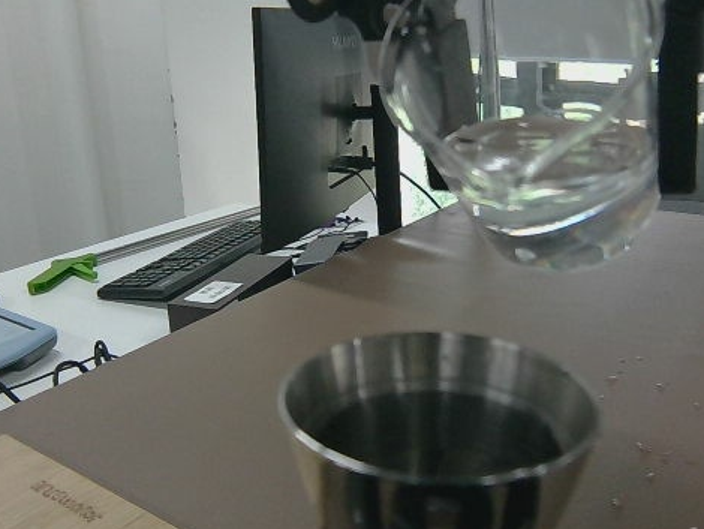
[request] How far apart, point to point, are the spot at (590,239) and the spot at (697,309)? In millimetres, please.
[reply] 723 millimetres
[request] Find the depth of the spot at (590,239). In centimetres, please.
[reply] 15.1 centimetres
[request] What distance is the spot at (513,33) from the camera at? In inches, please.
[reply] 5.4 inches
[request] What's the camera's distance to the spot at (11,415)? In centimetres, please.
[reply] 62.0 centimetres
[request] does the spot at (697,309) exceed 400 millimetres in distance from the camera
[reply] yes
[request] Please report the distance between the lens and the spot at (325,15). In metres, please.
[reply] 0.167 metres
